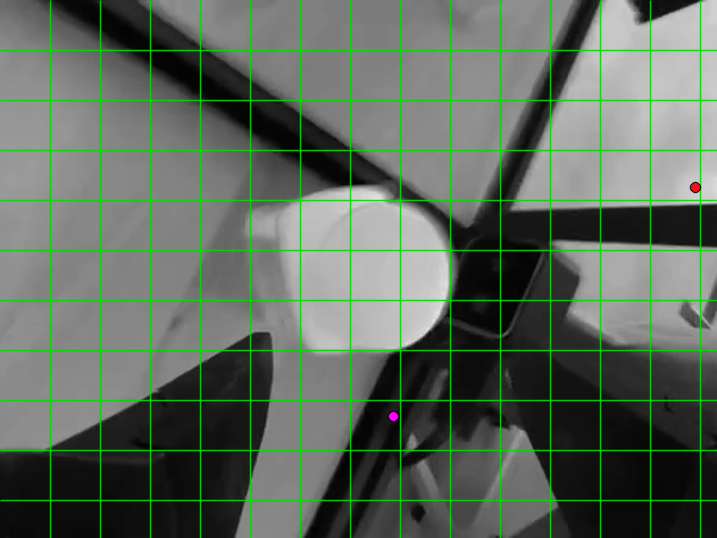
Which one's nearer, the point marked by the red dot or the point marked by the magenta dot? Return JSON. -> {"result": "point marked by the magenta dot"}
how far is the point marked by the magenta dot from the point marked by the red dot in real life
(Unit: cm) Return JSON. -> {"result_cm": 170.2}
